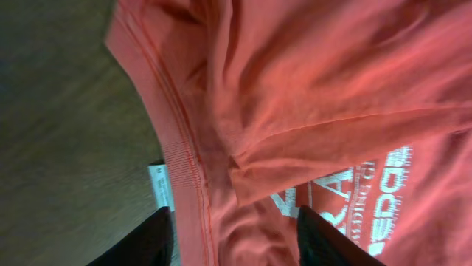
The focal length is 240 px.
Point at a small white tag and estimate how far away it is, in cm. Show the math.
Position in the image: (158, 170)
Endpoints: (153, 190), (170, 186)
Size in pixels = √((170 - 153)² + (190 - 186)²) = 17 px
Physical size ≈ 1.2 cm
Depth = focal length · physical size / size in pixels = 240 · 1.2 / 17 = 16.9 cm
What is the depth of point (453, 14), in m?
0.146
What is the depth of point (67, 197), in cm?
15.6
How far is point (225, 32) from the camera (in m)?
0.128
